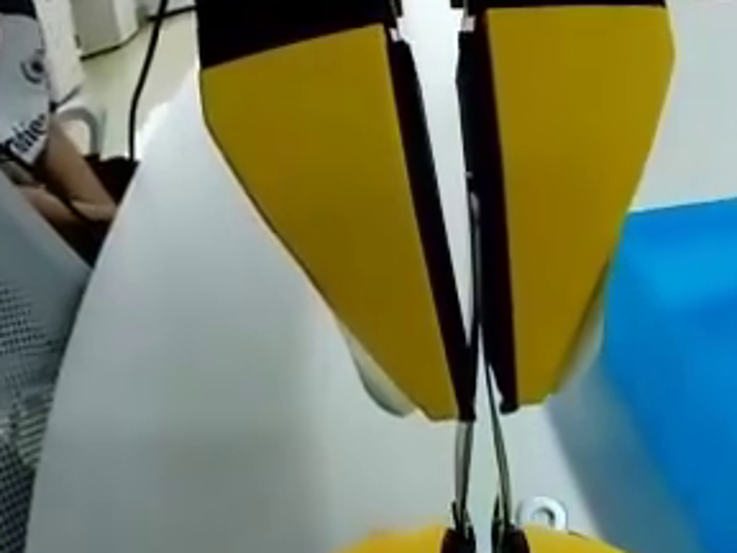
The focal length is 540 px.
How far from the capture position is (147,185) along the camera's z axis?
0.336 m

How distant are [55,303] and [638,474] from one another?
0.279 meters

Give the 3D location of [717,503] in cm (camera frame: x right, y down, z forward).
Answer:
(9.1, 6.2, 11.4)

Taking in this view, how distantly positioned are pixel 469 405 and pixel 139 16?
15.814 feet

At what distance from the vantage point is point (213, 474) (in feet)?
0.575

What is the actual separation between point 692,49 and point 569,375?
56.0 cm

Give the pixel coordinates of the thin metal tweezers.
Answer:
(461, 464)

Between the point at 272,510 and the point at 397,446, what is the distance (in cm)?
4.8

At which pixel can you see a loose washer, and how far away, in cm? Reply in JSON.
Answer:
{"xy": [543, 513], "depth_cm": 14.9}

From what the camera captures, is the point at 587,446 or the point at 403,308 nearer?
the point at 403,308

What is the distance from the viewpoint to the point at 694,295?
19.2 centimetres

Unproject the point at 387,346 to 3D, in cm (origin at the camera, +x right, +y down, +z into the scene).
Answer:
(0.2, 0.8, 6.2)

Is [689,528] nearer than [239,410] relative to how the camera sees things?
Yes

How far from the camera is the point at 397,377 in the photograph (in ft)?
0.208

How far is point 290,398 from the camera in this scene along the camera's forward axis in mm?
196

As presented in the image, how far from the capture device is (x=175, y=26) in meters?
3.800

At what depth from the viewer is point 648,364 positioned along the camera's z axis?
0.146 metres

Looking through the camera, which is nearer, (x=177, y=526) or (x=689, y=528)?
(x=689, y=528)

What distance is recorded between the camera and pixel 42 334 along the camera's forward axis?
0.808ft
